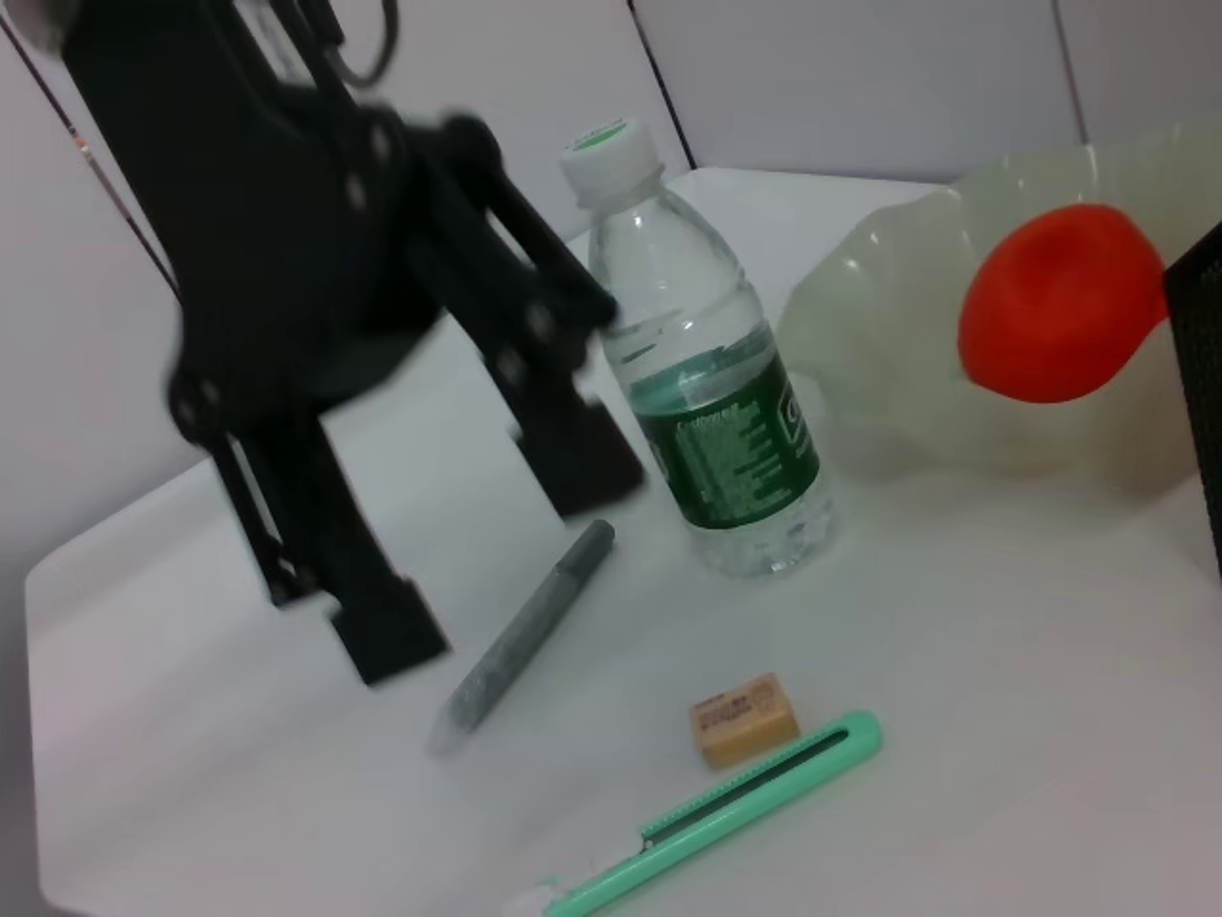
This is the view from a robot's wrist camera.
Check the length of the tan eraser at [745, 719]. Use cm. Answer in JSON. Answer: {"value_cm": 3.3}
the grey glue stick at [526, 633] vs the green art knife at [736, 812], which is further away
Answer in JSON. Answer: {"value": "grey glue stick"}
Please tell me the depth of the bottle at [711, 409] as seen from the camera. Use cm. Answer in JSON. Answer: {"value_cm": 41.3}
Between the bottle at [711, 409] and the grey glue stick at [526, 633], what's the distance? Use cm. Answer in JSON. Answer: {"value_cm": 12.8}
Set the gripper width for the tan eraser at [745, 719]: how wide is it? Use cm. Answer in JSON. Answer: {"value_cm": 2.4}
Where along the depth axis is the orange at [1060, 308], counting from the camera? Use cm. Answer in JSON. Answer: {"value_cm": 43.9}
